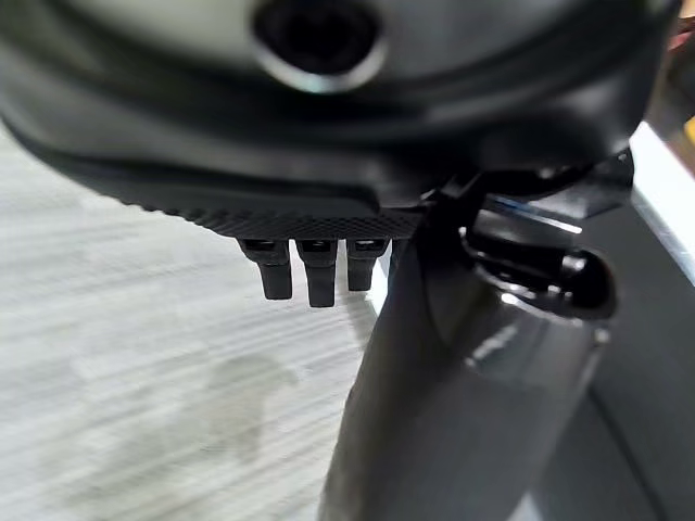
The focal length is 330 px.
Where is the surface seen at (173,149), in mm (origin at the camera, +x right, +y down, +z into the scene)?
(-30, -19, 51)

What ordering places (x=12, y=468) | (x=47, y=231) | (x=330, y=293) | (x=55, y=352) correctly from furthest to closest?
(x=47, y=231) > (x=55, y=352) > (x=12, y=468) > (x=330, y=293)

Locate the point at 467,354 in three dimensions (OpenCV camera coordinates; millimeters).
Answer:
(19, 15, 60)

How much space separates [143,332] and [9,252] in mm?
289

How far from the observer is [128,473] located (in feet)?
1.682

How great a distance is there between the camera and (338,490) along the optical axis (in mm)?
98

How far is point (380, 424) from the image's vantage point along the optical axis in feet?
0.258

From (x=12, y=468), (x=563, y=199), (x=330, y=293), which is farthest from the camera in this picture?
(x=12, y=468)

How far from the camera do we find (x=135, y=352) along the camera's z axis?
587mm

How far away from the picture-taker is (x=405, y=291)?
7.0 centimetres

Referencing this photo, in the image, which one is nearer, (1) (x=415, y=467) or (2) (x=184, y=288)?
(1) (x=415, y=467)

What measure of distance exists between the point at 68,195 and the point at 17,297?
22.7 cm

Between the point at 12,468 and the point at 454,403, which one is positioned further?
the point at 12,468

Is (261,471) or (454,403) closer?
(454,403)

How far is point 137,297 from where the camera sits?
0.627m

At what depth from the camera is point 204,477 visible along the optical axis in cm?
54.1

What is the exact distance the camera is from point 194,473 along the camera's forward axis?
0.539 meters

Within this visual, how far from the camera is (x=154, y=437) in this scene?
1.780 ft

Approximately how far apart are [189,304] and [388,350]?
0.671 metres

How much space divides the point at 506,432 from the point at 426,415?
0.051ft

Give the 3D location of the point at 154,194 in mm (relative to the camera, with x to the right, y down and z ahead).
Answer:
(-39, -15, 62)

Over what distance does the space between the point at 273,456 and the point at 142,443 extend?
0.688ft
